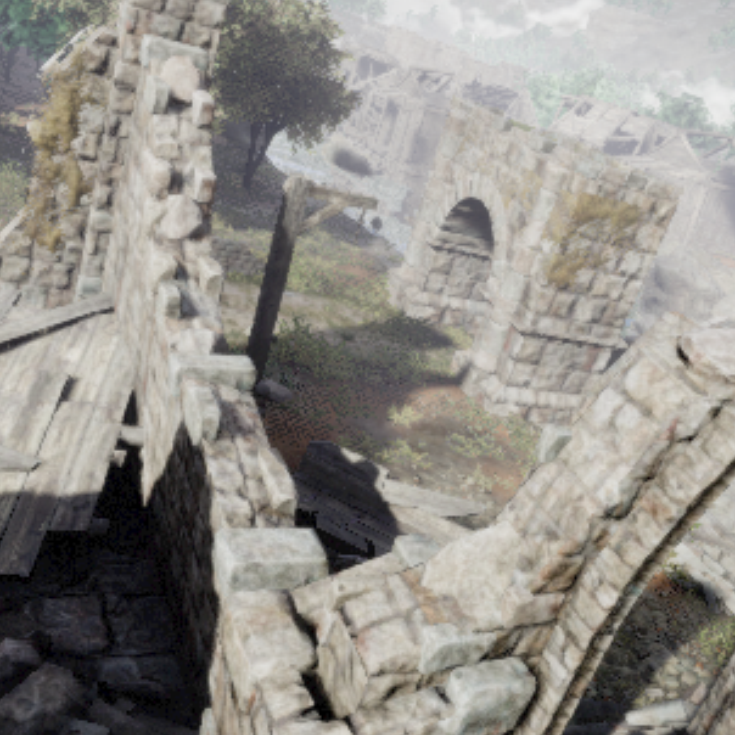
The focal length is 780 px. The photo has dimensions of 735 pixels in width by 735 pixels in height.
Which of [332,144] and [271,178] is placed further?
[332,144]

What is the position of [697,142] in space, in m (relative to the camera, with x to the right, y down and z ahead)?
(31.00, -21.10, 71.66)

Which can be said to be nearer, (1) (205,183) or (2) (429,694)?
(2) (429,694)

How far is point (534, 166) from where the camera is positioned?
17.8 m

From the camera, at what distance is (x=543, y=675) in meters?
4.62

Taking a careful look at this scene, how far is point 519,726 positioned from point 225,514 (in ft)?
9.42

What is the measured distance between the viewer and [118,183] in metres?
11.7

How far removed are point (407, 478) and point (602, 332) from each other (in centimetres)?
685

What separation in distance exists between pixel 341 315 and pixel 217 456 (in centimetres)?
1431

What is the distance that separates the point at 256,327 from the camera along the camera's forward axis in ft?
42.4

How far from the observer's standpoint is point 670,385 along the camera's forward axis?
166 inches

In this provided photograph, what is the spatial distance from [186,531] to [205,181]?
15.2 feet

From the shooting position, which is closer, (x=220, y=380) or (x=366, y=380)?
(x=220, y=380)

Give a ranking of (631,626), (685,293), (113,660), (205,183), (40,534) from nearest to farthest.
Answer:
(113,660), (40,534), (205,183), (631,626), (685,293)

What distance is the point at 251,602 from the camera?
196 inches

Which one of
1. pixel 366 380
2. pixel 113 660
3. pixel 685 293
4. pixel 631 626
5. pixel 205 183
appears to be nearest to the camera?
pixel 113 660

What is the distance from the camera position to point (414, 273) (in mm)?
22997

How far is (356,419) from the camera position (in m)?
15.7

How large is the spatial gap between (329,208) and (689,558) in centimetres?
899

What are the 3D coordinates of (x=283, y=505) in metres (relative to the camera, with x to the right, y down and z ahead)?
(-0.72, 1.21, 6.88)

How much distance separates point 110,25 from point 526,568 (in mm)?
22030

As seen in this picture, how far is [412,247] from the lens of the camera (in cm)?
2285

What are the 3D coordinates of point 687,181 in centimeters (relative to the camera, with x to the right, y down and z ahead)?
(2470, -1433, 5885)
